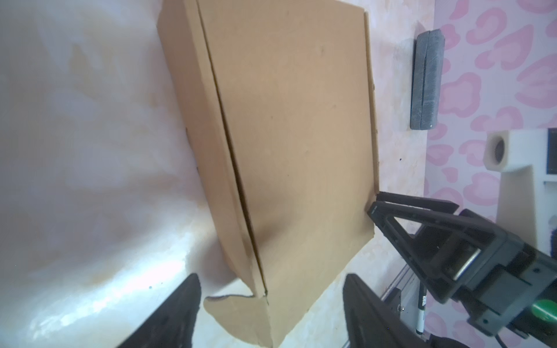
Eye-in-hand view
- Which side of the frame should the arm head for if it wants to touch the grey block at column 426, row 78: right or left?
A) left B) right
- B) right
- Suppose someone pokes the grey block at column 426, row 78 so it slides right in the picture; does it go toward the centre or away from the centre of the frame?
A) away from the centre B) toward the centre
- A) away from the centre
